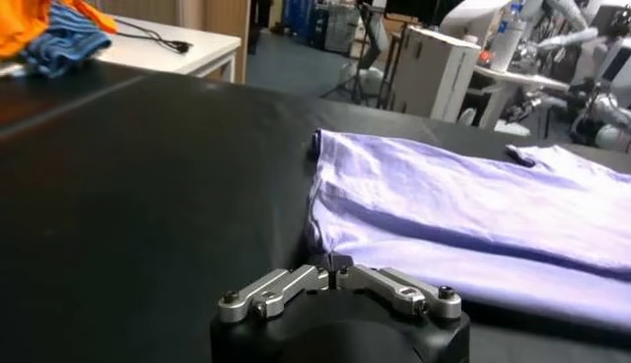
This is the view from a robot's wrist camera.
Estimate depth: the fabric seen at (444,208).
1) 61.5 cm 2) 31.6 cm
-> 2)
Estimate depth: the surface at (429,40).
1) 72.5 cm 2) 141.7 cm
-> 2)
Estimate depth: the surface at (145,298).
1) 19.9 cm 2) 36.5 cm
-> 1)
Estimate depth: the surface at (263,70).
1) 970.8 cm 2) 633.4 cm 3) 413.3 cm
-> 3)
